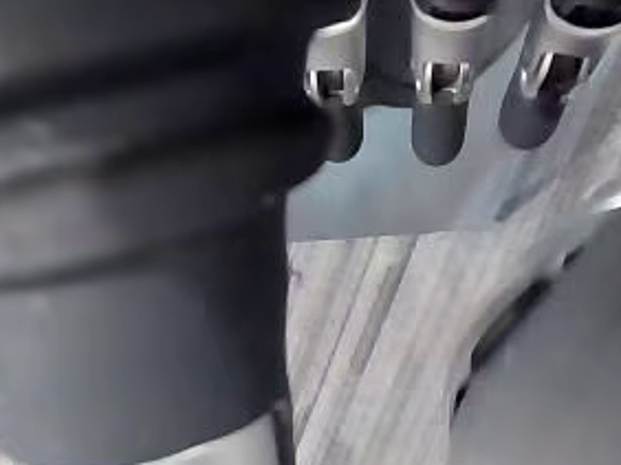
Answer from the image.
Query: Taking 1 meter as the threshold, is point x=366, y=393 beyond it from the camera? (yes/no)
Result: no
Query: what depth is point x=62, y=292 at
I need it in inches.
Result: 2 inches
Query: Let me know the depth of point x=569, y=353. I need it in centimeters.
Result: 15 centimeters
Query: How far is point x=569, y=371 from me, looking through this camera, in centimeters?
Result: 15 centimeters
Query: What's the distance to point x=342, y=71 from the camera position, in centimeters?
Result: 16 centimeters
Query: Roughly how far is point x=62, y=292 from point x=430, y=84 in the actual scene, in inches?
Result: 6 inches
